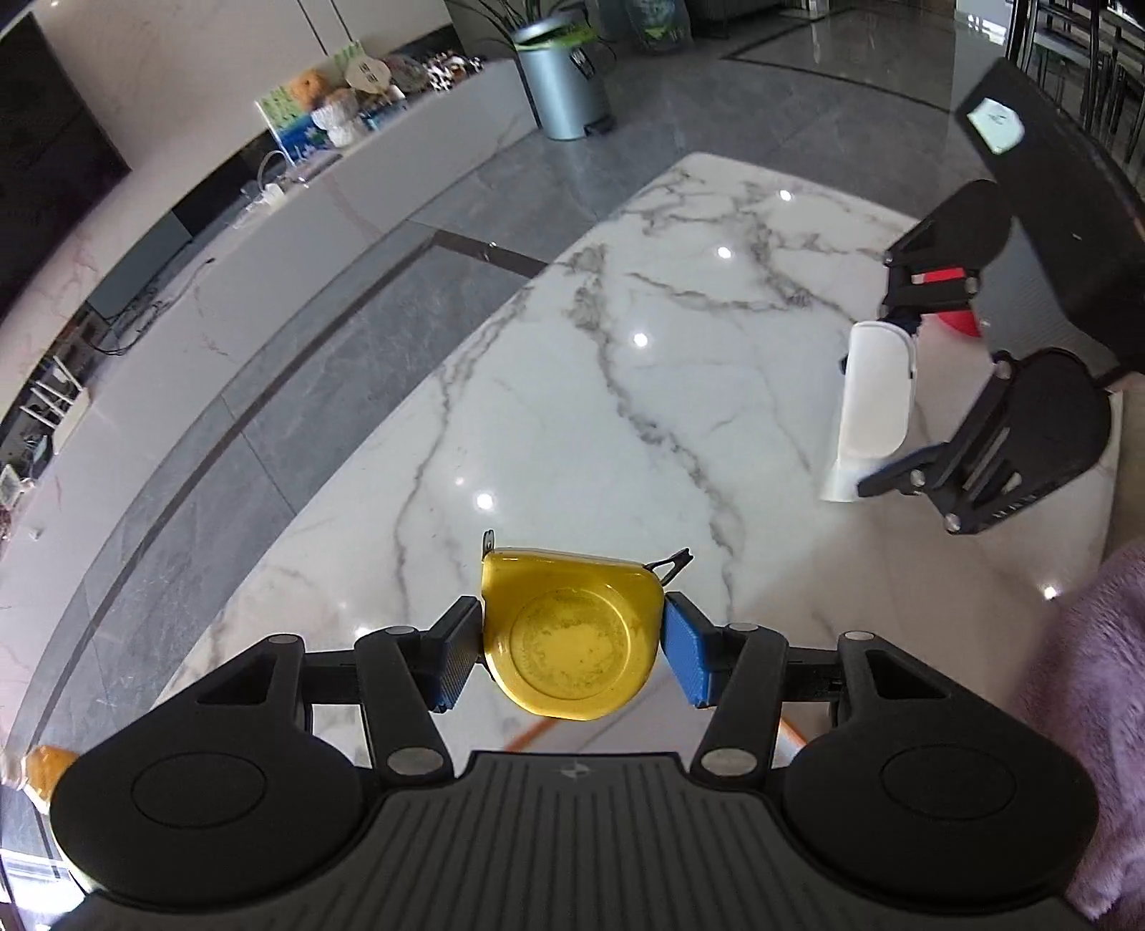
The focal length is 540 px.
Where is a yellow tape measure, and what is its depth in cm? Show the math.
Pixel: (573, 631)
Opposite edges: (485, 620), (657, 644)
Apparent size = sqrt((657 - 485)^2 + (644 - 620)^2) = 174 px
True size: about 4.3 cm
Depth = focal length * true size / apparent size = 540 * 4.3 / 174 = 13.3 cm
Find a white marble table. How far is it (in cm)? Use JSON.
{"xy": [609, 402], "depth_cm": 39.1}
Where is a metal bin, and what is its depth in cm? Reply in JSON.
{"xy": [566, 87], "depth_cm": 137.9}
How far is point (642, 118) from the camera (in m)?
1.539
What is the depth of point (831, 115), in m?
1.335
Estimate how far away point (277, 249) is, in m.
1.258
